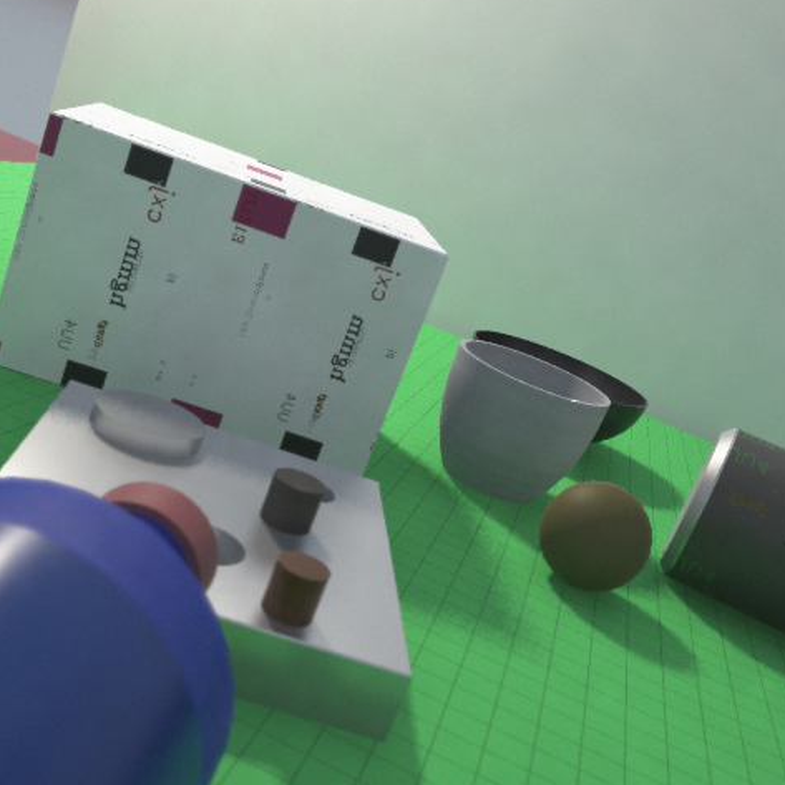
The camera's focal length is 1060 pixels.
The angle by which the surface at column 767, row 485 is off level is 48°.
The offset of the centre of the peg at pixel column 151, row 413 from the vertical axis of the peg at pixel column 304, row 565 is 9.8 centimeters.
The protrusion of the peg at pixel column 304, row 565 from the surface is 1.3 centimeters.
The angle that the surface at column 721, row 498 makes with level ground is 70°.
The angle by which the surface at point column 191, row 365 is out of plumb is 0°.
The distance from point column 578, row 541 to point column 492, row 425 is 8.0 centimeters.
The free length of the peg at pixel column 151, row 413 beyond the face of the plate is 0.6 centimeters.
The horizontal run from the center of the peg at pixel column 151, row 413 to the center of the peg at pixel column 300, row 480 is 5.7 centimeters.
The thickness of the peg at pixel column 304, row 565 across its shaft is 1.3 centimeters.
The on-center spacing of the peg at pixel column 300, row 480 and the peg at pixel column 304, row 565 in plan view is 5.2 centimeters.
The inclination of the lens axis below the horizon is 14°.
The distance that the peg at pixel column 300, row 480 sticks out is 1.3 centimeters.
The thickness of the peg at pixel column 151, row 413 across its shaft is 3.5 centimeters.
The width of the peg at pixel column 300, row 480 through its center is 1.5 centimeters.
